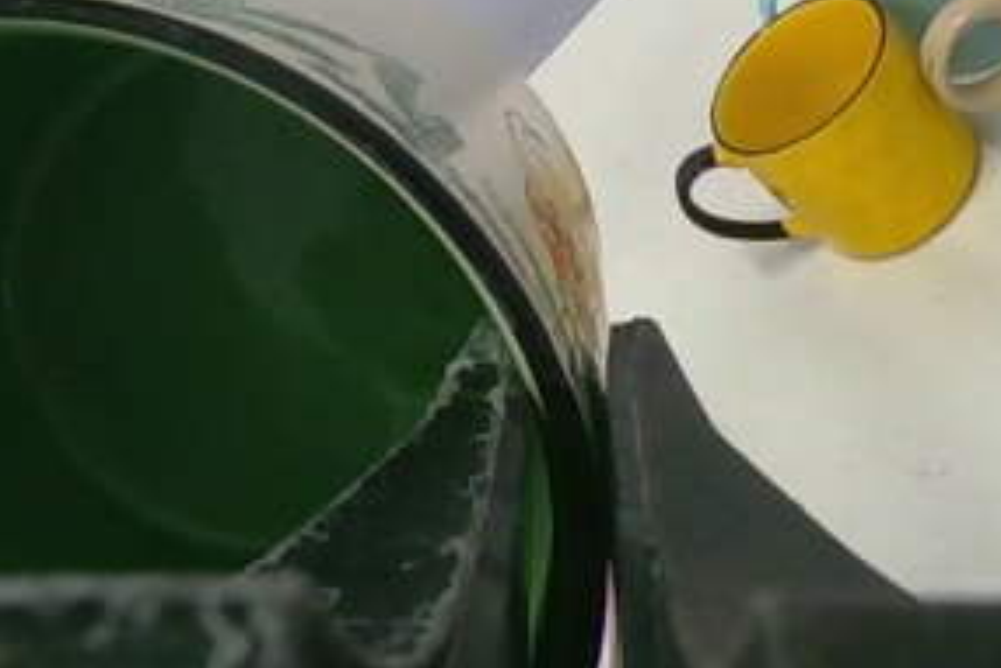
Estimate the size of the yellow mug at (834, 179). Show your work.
Physical span ≈ 11.1 cm
Edges: (740, 53), (891, 254)
Span in pixels = √((891 − 740)² + (254 − 53)²) = 251 px
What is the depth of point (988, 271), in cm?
55.4
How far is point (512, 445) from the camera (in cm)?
10.3
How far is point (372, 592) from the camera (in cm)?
7.5
